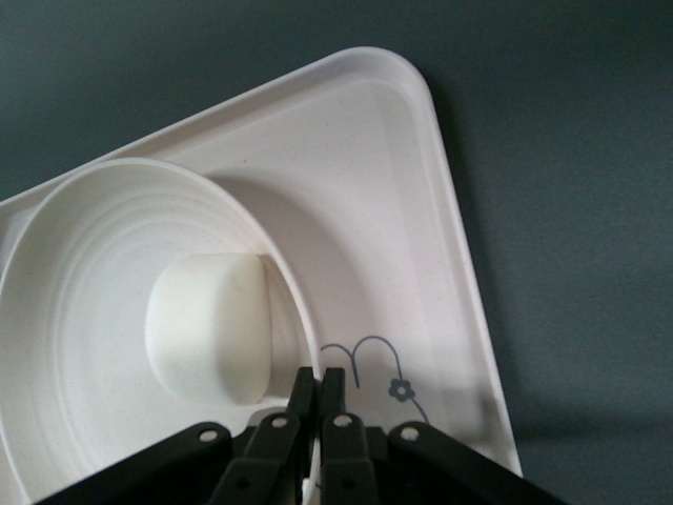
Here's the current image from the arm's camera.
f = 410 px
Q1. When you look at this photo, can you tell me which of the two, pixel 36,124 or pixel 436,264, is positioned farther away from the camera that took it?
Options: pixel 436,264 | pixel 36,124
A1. pixel 36,124

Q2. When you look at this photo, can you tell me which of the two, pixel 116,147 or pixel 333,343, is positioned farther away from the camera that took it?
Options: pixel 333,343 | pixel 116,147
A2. pixel 116,147

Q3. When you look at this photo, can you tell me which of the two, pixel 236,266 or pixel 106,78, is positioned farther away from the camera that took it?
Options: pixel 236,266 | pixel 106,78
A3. pixel 106,78

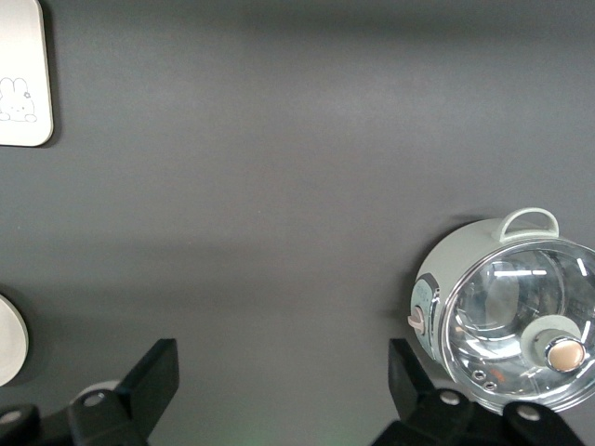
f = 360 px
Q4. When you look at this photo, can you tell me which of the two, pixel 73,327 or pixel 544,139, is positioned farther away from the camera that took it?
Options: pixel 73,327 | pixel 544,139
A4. pixel 73,327

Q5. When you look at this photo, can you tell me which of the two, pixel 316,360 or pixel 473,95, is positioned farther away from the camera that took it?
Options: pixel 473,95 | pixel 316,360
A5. pixel 316,360

